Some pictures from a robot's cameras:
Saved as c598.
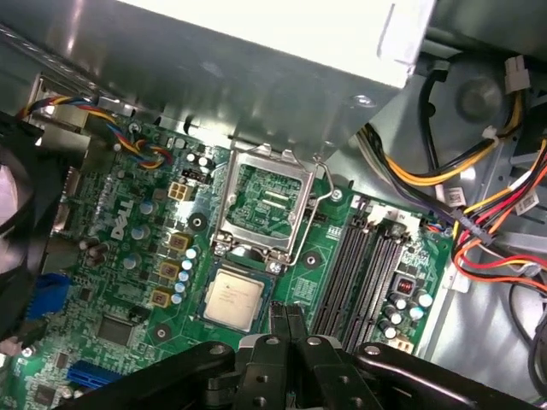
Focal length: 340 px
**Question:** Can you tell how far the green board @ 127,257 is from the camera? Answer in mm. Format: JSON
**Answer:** {"estimate_mm": 214}

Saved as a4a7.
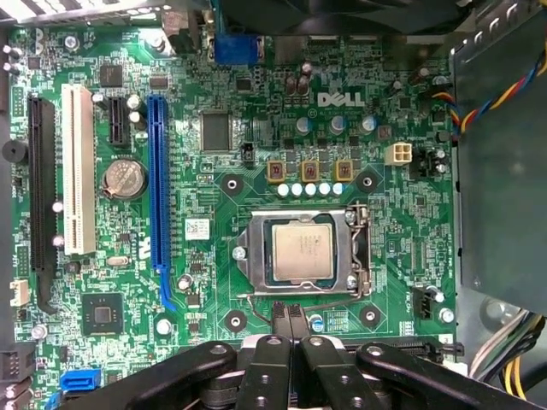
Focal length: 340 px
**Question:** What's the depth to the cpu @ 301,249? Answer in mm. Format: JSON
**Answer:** {"estimate_mm": 182}

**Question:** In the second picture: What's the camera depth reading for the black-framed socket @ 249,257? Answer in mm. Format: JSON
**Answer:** {"estimate_mm": 185}

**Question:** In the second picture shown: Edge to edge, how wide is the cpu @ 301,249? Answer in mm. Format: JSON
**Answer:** {"estimate_mm": 32}

